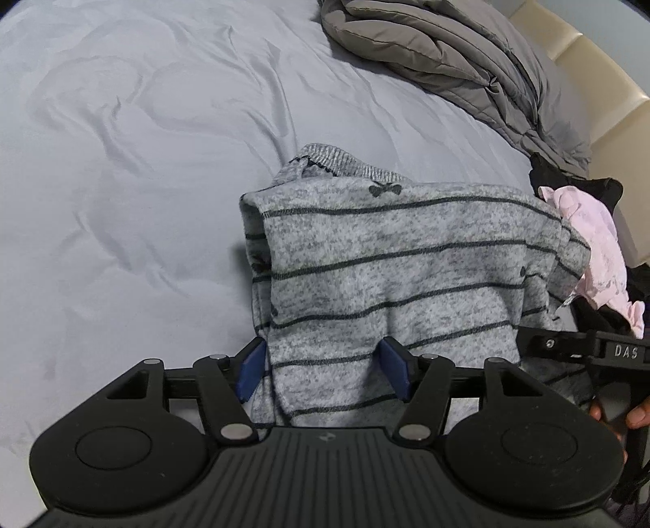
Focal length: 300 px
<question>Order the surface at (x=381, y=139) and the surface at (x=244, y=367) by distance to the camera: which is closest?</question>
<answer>The surface at (x=244, y=367) is closer to the camera.</answer>
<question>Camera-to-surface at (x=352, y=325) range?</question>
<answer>The depth is 135 millimeters.</answer>
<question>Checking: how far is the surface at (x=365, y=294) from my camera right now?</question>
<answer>Close to 136 millimeters.</answer>
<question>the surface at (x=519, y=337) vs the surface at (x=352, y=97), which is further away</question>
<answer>The surface at (x=352, y=97) lies farther out.</answer>
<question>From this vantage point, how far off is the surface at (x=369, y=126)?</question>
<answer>Looks like 295 millimeters.</answer>
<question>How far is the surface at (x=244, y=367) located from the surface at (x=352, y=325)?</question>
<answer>About 54 millimeters, straight-line.</answer>
